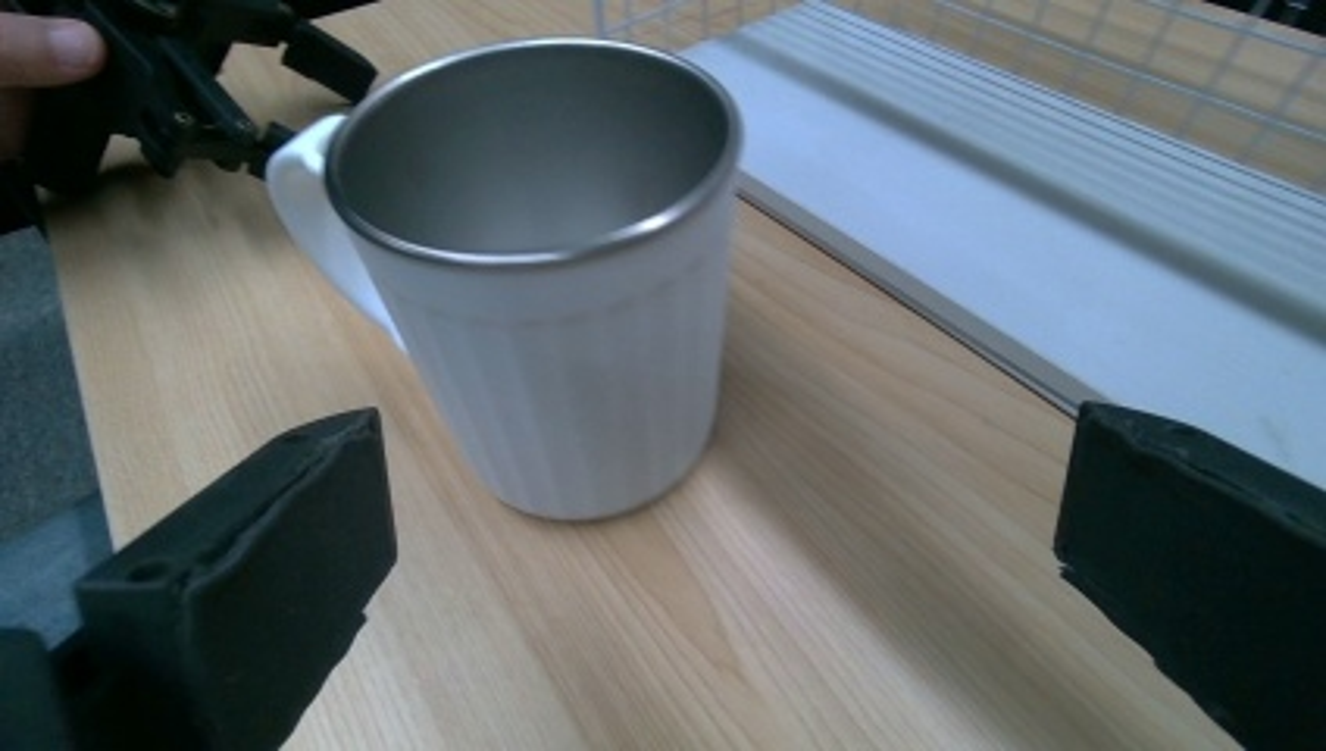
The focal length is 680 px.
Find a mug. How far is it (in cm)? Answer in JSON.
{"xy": [539, 267], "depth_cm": 11.8}
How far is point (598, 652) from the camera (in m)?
0.172
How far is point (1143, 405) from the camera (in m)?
0.203
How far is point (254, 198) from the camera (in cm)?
30.5
